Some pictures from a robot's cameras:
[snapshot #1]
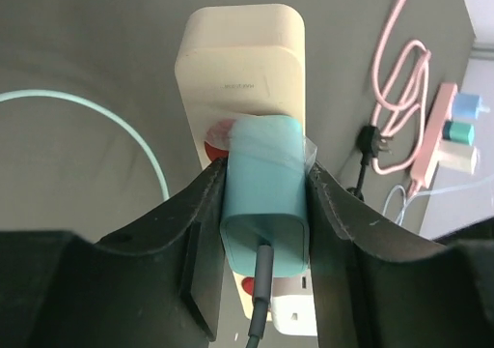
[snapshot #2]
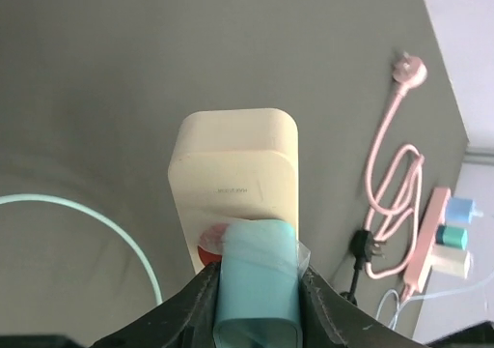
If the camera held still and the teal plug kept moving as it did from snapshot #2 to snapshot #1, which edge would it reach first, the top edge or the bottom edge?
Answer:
the top edge
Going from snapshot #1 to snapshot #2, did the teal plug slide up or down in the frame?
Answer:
down
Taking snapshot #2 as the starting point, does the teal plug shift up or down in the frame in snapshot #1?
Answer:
up
